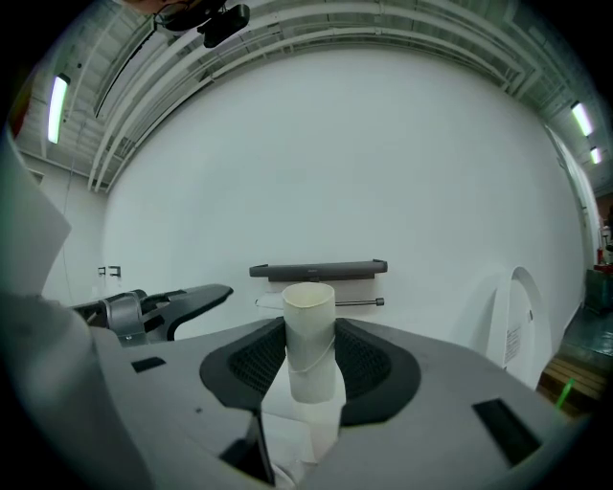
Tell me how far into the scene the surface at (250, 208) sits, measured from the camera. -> About 44.5cm from the camera.
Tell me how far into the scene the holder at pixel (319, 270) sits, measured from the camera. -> About 27.8cm from the camera.
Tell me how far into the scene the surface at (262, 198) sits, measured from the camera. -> About 44.0cm from the camera.
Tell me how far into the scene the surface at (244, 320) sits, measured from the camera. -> About 40.6cm from the camera.
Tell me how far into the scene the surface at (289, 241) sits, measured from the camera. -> About 40.6cm from the camera.
